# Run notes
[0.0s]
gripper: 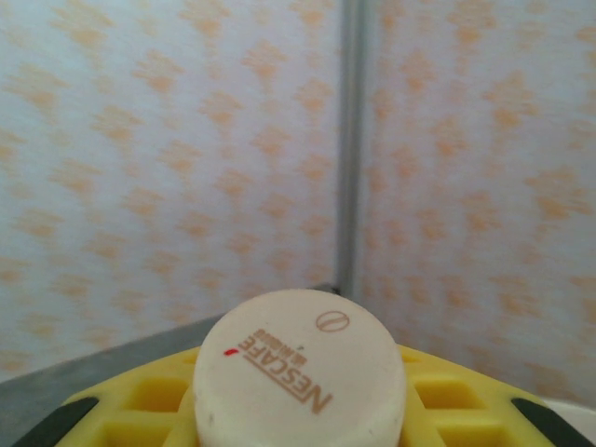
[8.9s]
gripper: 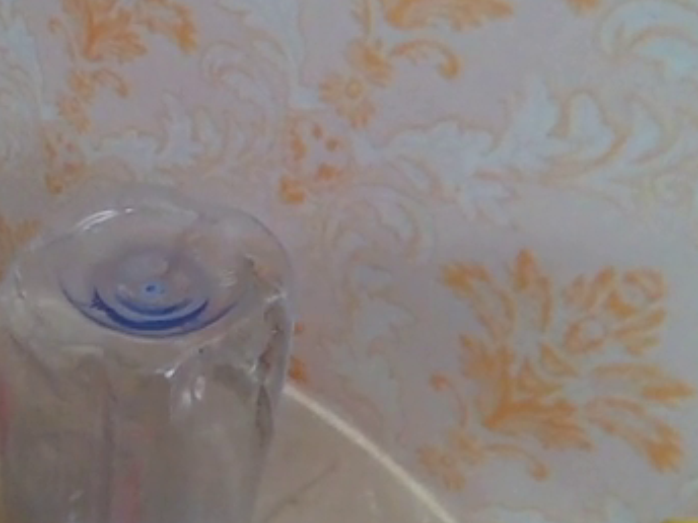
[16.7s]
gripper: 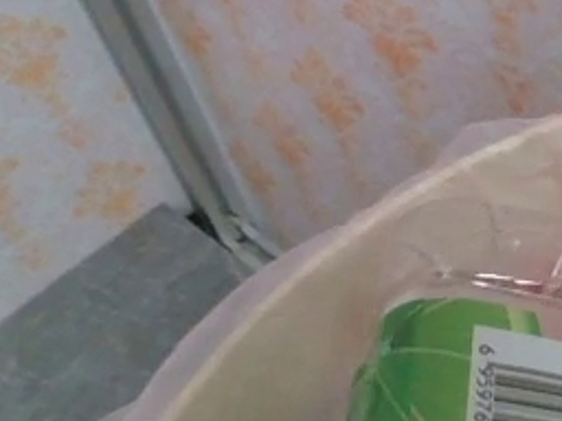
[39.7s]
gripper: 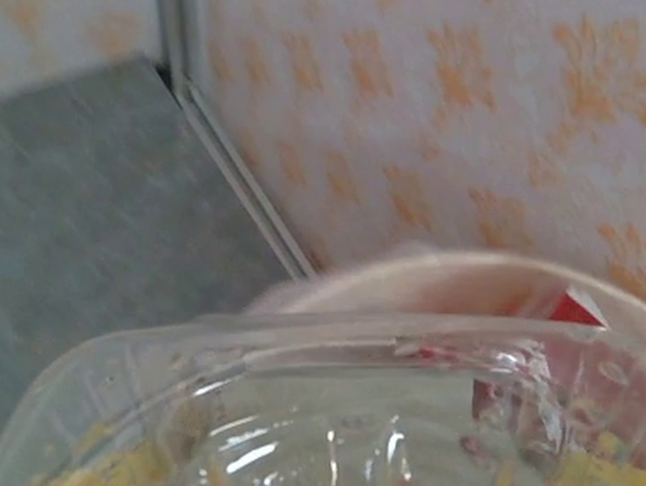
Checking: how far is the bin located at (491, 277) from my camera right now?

~276 mm

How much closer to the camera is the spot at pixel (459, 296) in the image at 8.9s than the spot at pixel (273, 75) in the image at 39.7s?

394 mm

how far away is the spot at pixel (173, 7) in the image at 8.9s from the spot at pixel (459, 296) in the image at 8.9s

~96 mm

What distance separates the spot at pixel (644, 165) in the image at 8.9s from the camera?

~147 mm

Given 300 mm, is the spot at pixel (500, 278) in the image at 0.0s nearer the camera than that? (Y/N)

N

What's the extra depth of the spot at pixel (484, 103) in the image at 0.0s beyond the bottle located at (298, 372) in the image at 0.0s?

~296 mm

